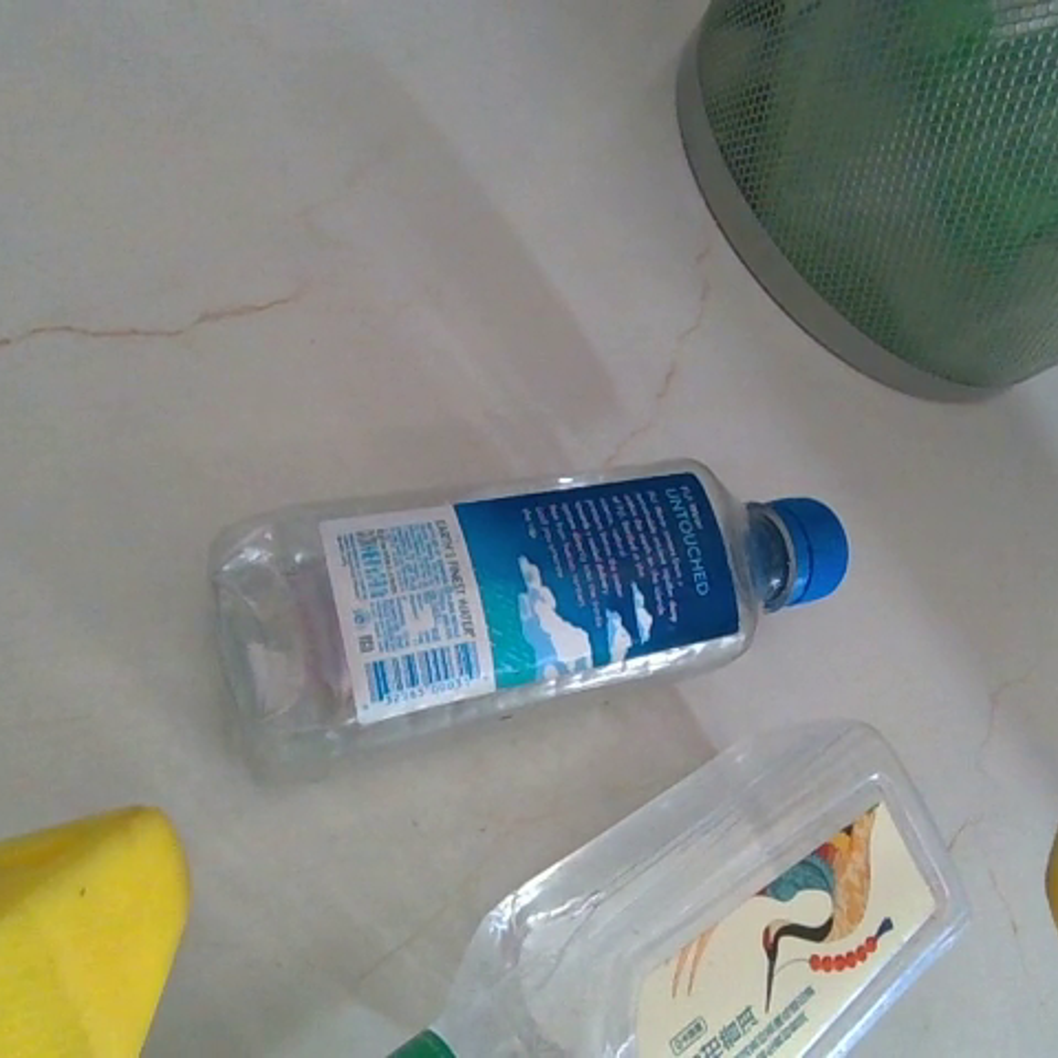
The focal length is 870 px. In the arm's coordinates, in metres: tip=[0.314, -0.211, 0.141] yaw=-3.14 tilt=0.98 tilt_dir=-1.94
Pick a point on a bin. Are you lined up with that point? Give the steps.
Bin: at (997, 199)
Where the gripper would land if it went straight down: (348, 892)
Gap right in the image ~ 0.151 m
Gap up in the image ~ 0.193 m
Image right, in the arm's axes = (cos(yaw), sin(yaw)) = (cos(-3.14), sin(-3.14)) = (-1.000, -0.002)
Image up, in the arm's axes = (-sin(yaw), cos(yaw)) = (0.002, -1.000)
Move = gap right * image right + gap up * image up = 0.151 * (-1.000, -0.002) + 0.193 * (0.002, -1.000) = (-0.151, -0.193) m
New position = tip + move = (0.314, -0.211) + (-0.151, -0.193) = (0.163, -0.404) m
Distance to move = sqrt((-0.151)**2 + (-0.193)**2) = 0.245 m
Lined up (within 0.02 m)? 0.245 >= 0.02, so no
